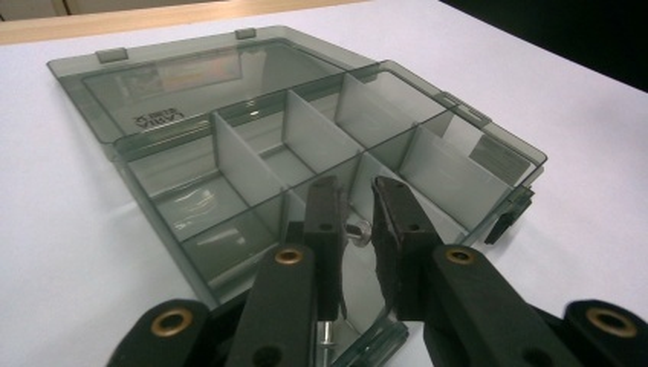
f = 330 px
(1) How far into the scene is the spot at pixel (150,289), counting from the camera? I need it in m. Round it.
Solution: About 0.14 metres.
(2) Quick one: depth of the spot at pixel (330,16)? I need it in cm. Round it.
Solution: About 40 centimetres.
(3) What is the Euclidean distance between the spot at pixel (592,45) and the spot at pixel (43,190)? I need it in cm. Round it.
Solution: About 84 centimetres.
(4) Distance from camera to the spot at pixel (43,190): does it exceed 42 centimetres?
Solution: No.
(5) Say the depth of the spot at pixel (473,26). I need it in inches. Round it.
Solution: About 18 inches.
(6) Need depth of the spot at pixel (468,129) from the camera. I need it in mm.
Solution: About 221 millimetres.
